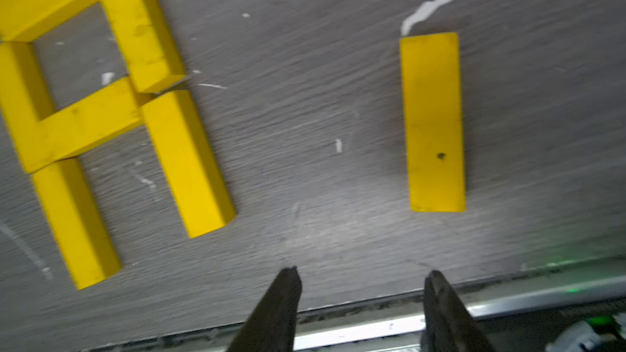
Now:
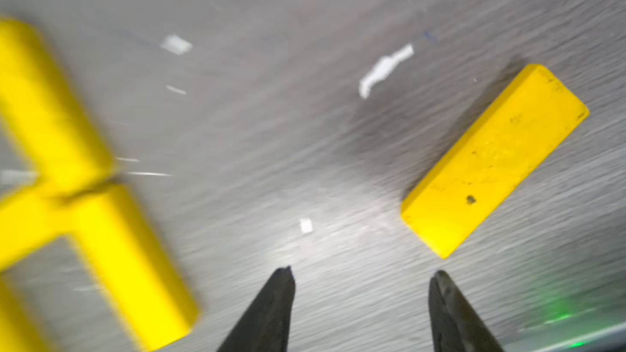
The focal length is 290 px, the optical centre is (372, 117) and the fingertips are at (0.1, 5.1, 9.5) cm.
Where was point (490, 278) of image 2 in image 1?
[500, 214]
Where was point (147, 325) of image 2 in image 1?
[192, 216]
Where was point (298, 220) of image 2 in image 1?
[332, 140]
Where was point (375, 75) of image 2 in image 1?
[416, 17]
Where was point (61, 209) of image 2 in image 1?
[136, 107]
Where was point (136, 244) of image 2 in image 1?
[194, 142]
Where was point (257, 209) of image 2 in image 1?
[297, 126]
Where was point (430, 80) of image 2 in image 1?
[466, 24]
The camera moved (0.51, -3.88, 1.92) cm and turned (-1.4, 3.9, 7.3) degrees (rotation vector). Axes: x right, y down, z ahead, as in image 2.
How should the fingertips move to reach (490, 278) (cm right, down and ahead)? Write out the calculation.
Match in image 1: (500, 214)
Lens distortion: small
With the camera's turn undone = (500, 214) rotated by (1.4, -3.9, -7.3) degrees = (487, 188)
Shift in y = 188 − 278 = -90 px
Pixels from centre = 188 − 117 = 71 px
Depth = (focal length × move down − pixels from centre × move ahead) ÷ shift = (290 × (-3.88) − 71 × 1.92) ÷ (-90) = (-1125.2 − 136.32) ÷ (-90) = -1261.52 ÷ (-90) = 14.0 cm
Right of the camera ≈ 5.8 cm
Down from the camera ≈ 7.2 cm
From the fingertips = (right, down, depth) − fingertips = (5.8, 7.2, 14.0) − (0.1, 5.1, 9.5) = (5.7, 2.1, 4.5) cm
Is that point where the fingertips would close? no
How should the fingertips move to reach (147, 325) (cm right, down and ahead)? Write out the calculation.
Match in image 1: (192, 216)
Lens distortion: small
With the camera's turn undone = (192, 216) rotated by (1.4, -3.9, -7.3) degrees = (180, 236)
Shift in y = 236 − 325 = -89 px
Pixels from centre = 236 − 117 = 119 px
Depth = (focal length × move down − pixels from centre × move ahead) ÷ shift = (290 × (-3.88) − 119 × 1.92) ÷ (-89) = (-1125.2 − 228.48) ÷ (-89) = -1353.68 ÷ (-89) = 15.2 cm
Right of the camera ≈ -11.8 cm
Down from the camera ≈ 10.2 cm
From the fingertips = (right, down, depth) − fingertips = (-11.8, 10.2, 15.2) − (0.1, 5.1, 9.5) = (-11.9, 5.1, 5.7) cm
Is that point where the fingertips would close? no
